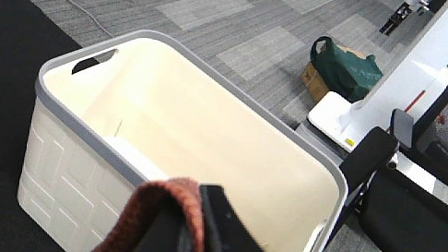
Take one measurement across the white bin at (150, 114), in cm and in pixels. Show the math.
Physical size ≈ 39.0 cm
Opposite edges: (30, 134), (338, 171)
Size in the image = √((338 - 30)² + (171 - 134)²) = 310 px
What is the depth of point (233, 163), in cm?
68.3
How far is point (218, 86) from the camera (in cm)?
66.4
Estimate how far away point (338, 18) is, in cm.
396.7
